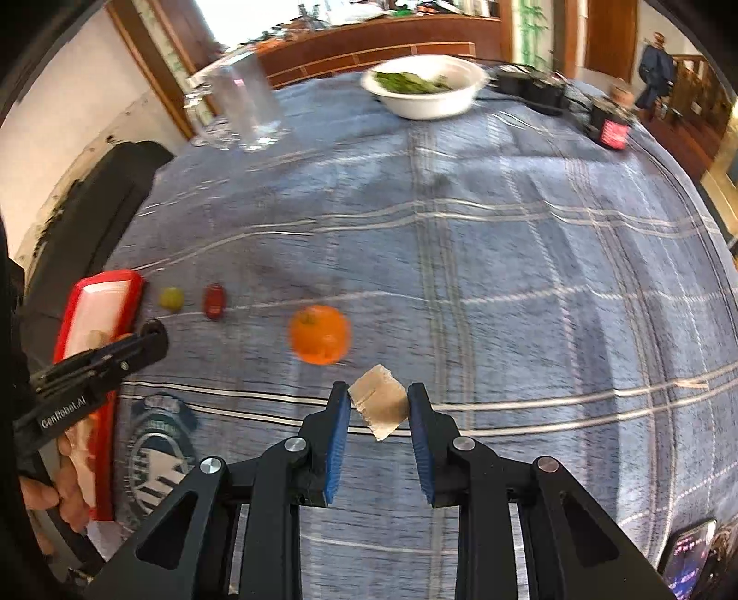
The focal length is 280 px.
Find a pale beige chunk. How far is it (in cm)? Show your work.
Location: (377, 394)
Endpoints: (364, 374), (398, 425)
Size in the image = √((398 - 364)² + (425 - 374)²) = 61 px
Real size ≈ 2.5 cm
Distance = focal length × real size / size in the image = 280 × 2.5 / 61 = 11.5 cm
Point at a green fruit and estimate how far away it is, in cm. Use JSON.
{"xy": [173, 297], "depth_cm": 21.6}
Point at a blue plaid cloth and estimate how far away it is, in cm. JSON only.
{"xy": [552, 280], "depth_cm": 16.1}
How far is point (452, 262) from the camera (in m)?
0.19
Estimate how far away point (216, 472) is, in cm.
6.2
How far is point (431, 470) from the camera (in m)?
0.07
